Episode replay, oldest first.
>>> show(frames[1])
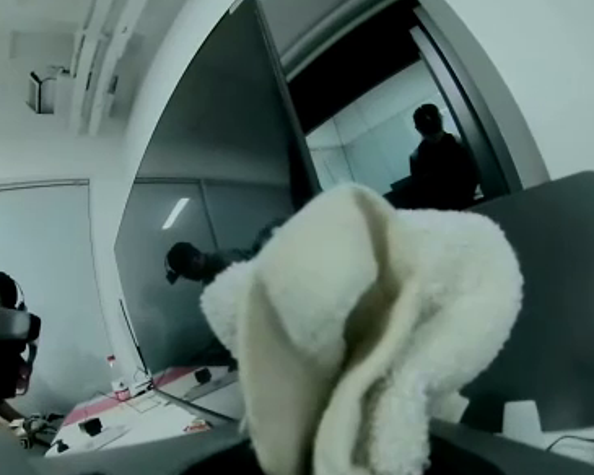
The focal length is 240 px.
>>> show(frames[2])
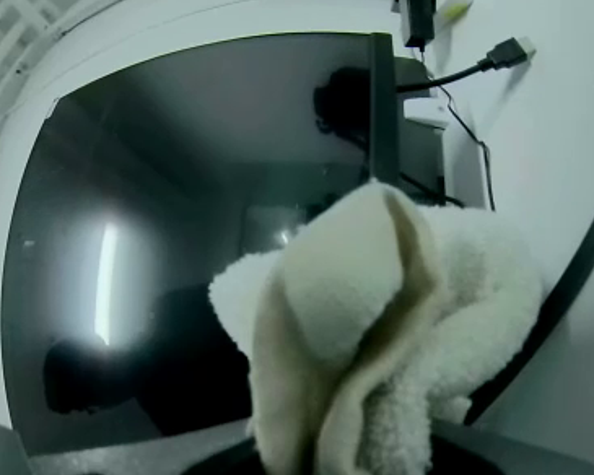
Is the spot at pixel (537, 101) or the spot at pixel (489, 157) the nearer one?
the spot at pixel (537, 101)
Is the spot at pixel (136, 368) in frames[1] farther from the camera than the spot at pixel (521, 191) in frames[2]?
yep
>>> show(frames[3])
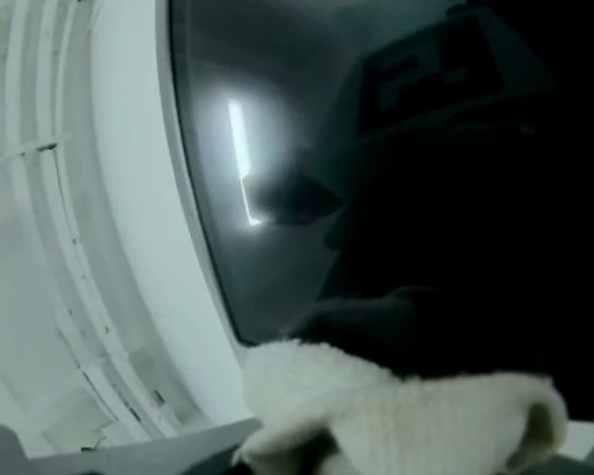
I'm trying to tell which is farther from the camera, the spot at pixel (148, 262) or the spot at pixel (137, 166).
the spot at pixel (148, 262)
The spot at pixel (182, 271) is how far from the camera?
~71.3 cm
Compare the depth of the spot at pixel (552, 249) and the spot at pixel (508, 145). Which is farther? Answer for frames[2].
the spot at pixel (508, 145)
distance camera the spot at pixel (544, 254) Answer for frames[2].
~10.9 cm
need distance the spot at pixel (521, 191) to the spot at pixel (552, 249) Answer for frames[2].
~5.6 cm
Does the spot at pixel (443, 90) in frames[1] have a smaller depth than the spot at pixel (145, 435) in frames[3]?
yep
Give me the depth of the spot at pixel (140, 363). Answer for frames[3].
~157.3 cm
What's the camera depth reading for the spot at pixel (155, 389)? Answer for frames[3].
~160.6 cm
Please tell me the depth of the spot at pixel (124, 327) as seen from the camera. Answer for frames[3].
~151.4 cm
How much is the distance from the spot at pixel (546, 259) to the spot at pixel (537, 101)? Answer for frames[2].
~11.2 cm
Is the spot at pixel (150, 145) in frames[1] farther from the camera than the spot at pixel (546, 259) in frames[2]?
yep
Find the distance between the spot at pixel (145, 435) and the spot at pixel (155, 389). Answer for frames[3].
~44.3 cm
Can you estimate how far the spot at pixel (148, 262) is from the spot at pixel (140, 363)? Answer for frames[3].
~114.8 cm
